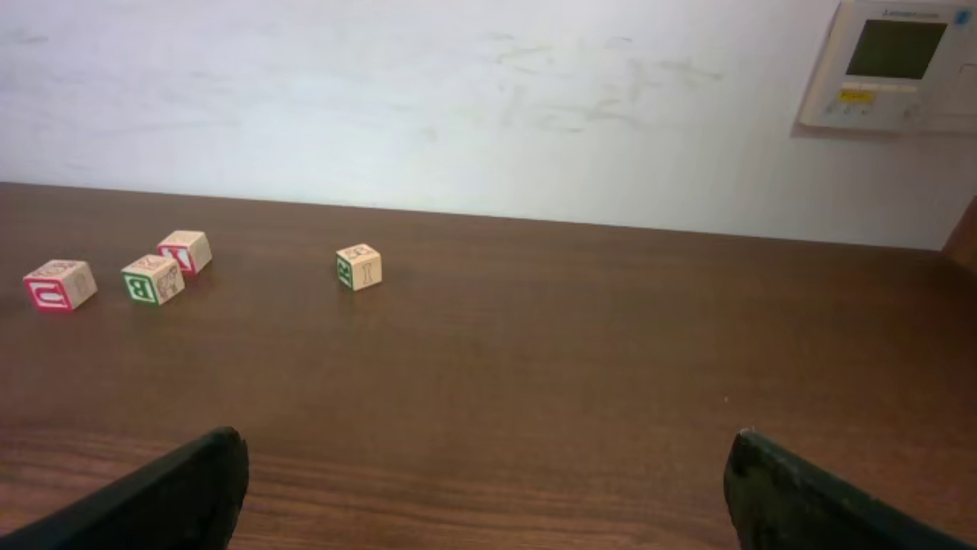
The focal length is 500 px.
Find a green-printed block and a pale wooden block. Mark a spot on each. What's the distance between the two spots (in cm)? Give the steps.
Green-printed block: pixel (141, 289), depth ≈ 41.6 cm
Pale wooden block: pixel (357, 258), depth ≈ 45.3 cm
Offset in the image plane ≈ 17.7 cm
Depth offset = 45.3 − 41.6 = 3.7 cm
Straight-line distance = √(offset in the image plane² + depth offset²) = √(17.7² + 3.7²) = 18.1 cm
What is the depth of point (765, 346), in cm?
42.6
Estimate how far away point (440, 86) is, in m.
0.562
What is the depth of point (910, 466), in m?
0.319
